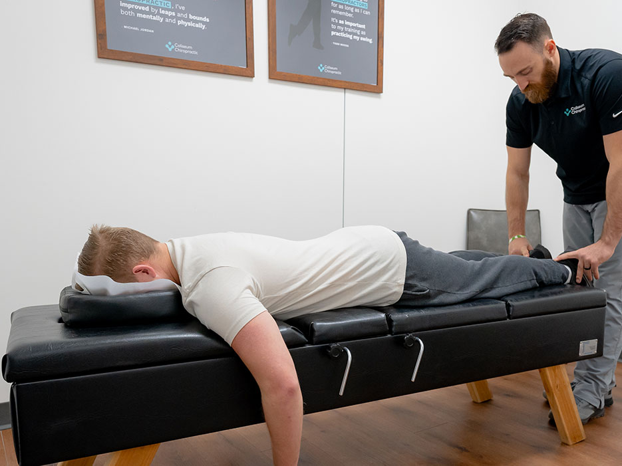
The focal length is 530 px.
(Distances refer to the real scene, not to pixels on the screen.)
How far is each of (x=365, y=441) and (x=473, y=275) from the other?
2.28 feet

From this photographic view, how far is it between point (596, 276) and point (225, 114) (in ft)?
5.46

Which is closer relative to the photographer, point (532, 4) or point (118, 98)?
point (118, 98)

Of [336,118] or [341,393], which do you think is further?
[336,118]

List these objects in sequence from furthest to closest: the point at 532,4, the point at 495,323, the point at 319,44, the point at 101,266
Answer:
the point at 532,4 → the point at 319,44 → the point at 495,323 → the point at 101,266

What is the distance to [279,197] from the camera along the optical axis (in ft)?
8.36

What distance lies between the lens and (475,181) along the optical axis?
10.6ft

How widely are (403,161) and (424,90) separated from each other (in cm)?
44

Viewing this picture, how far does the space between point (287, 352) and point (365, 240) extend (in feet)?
1.68

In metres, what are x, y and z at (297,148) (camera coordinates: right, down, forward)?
(-0.07, -0.42, 2.59)

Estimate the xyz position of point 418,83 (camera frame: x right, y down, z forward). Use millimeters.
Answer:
(607, -848, 2969)

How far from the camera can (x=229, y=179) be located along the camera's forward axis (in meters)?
2.41

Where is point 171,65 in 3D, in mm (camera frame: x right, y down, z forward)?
(-592, -714, 2248)

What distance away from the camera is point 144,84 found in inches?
87.1

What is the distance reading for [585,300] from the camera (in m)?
1.76

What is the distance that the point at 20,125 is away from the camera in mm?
1996

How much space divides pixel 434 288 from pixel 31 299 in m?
1.53

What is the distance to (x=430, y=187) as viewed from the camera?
3.04 m

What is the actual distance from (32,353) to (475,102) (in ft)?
9.37

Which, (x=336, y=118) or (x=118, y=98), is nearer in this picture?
(x=118, y=98)

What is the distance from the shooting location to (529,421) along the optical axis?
1.99 meters

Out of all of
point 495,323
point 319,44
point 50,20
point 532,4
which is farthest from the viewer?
point 532,4

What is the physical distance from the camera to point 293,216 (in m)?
2.59
